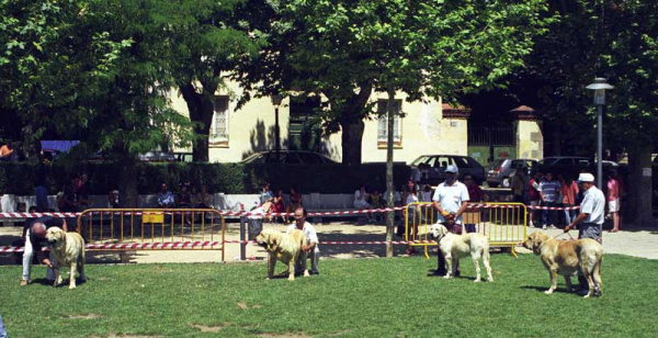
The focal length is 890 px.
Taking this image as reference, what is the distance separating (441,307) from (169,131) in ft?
39.9

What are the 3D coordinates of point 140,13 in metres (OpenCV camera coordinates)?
(-4.31, -3.56, 20.36)

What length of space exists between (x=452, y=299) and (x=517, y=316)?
57.4 inches

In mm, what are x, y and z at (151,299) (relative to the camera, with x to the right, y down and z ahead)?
(-2585, 1897, 12953)

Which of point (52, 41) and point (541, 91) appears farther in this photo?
point (541, 91)

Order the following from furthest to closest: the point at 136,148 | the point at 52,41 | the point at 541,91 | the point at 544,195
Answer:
the point at 541,91
the point at 544,195
the point at 136,148
the point at 52,41

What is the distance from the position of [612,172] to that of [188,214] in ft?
39.8

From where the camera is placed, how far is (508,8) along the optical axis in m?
21.0

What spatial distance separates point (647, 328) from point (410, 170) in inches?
814

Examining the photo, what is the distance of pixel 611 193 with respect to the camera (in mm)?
24859

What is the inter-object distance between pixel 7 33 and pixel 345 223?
13.6 m

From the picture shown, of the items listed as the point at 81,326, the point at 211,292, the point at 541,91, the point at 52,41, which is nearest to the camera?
the point at 81,326

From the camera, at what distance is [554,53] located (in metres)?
27.3

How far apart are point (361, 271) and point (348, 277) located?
80 cm

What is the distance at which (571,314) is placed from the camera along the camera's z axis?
11.7 metres

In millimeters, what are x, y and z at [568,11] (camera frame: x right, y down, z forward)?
(7505, -4929, 27797)

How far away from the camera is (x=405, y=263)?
1708 centimetres

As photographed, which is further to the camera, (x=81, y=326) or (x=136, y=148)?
(x=136, y=148)

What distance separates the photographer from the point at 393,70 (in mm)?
17891

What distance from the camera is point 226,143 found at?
133ft

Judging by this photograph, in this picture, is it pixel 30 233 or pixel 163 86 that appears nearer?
pixel 30 233

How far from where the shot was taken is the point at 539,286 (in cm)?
1412

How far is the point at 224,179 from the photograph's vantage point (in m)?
28.9
